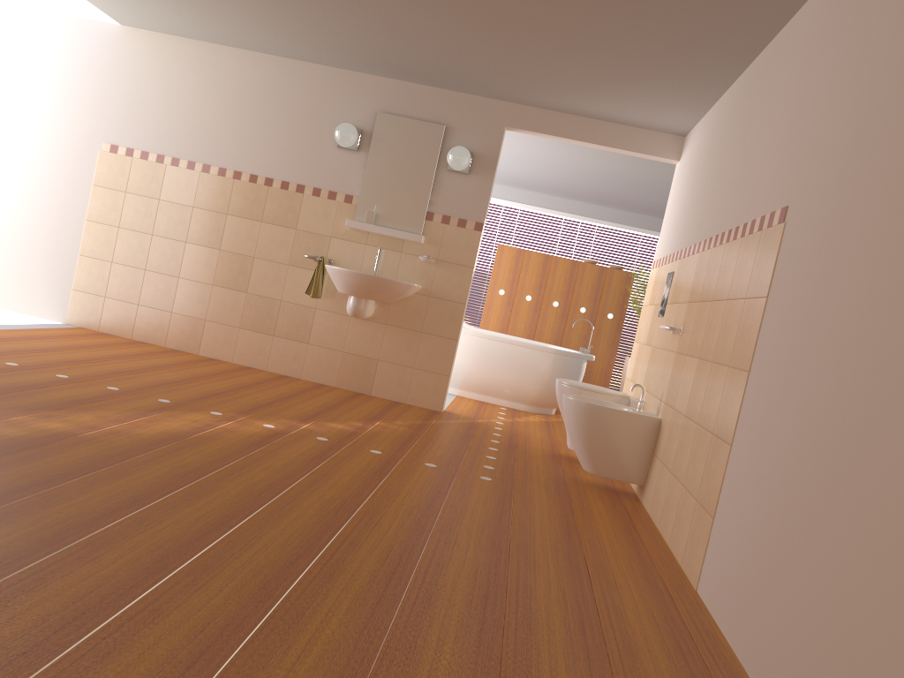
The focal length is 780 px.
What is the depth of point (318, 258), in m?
5.542
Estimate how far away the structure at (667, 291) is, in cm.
475.5
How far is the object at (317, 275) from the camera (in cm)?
556.0
